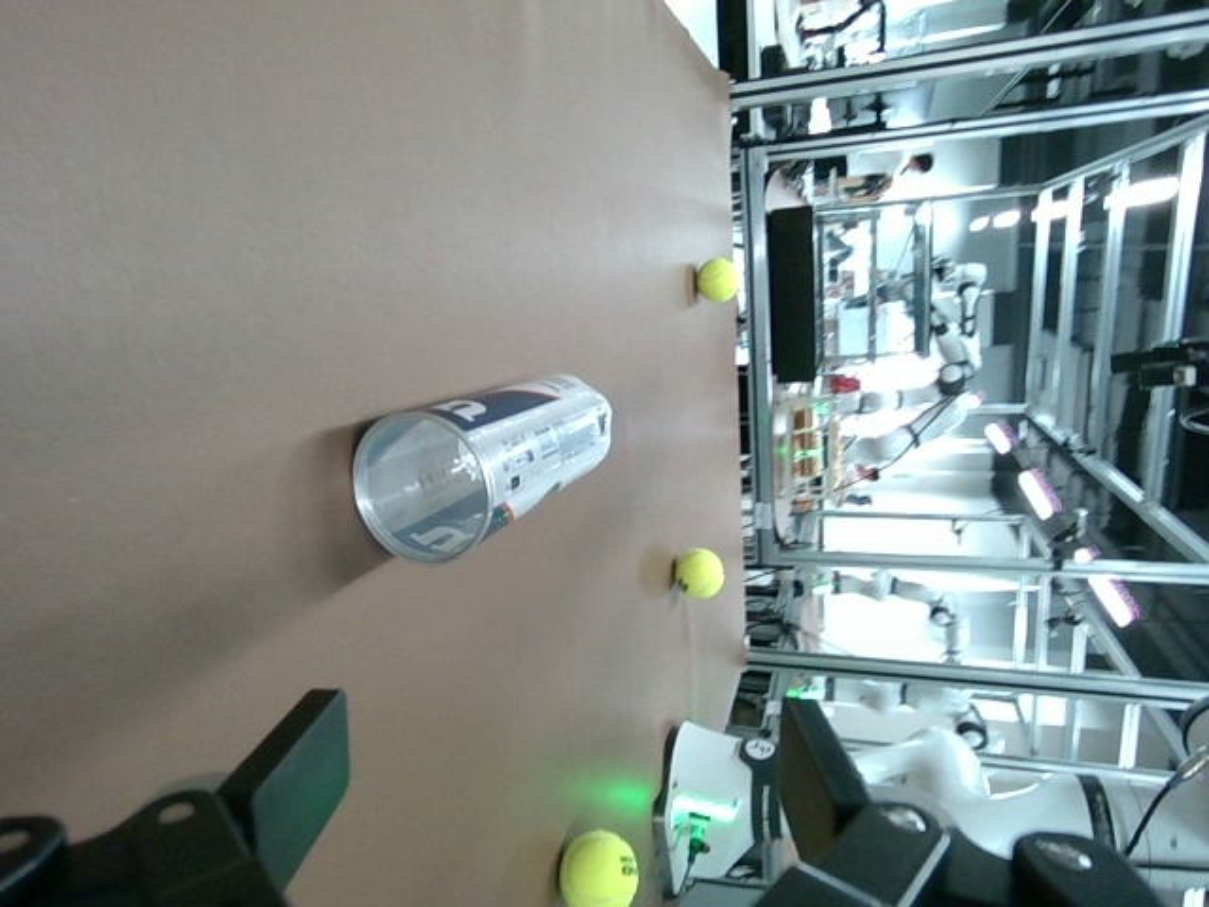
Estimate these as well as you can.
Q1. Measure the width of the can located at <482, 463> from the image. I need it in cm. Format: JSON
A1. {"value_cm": 7.5}

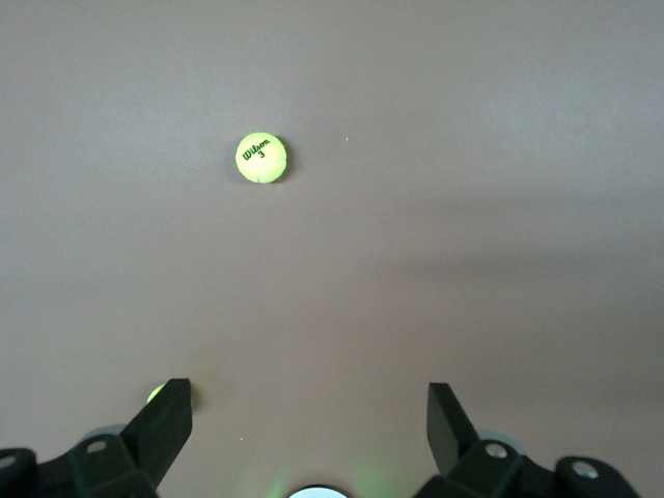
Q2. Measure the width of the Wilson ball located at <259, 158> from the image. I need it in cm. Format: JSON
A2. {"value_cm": 7.0}

